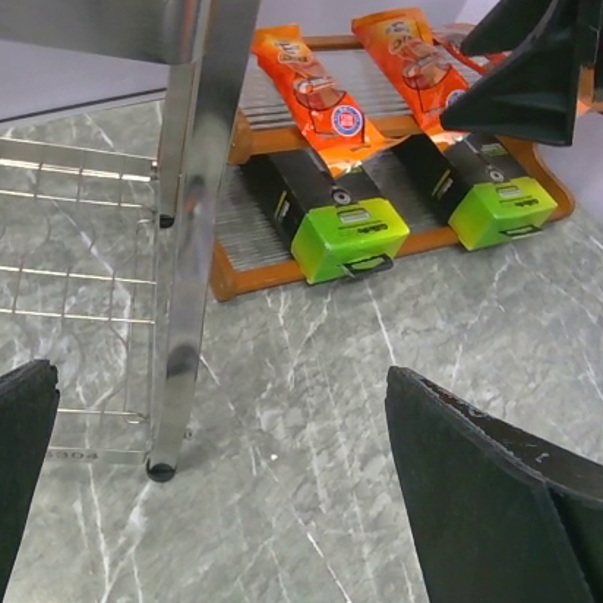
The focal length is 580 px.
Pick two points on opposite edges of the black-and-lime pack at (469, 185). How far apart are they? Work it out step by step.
Real span ≈ 10.4 cm
Endpoints: (440, 210), (508, 154)
Span in pixels = √((508 − 440)² + (210 − 154)²) = 88 px
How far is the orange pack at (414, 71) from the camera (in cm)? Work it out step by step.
Real span ≈ 5.3 cm
Endpoints: (395, 86), (442, 52)
Span in pixels = √((442 − 395)² + (86 − 52)²) = 58 px
Depth = focal length × real span / span in pixels = 580 × 5.3 / 58 = 53.0 cm
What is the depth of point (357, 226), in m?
0.54
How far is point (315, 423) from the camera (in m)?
0.50
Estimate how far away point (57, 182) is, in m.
0.59
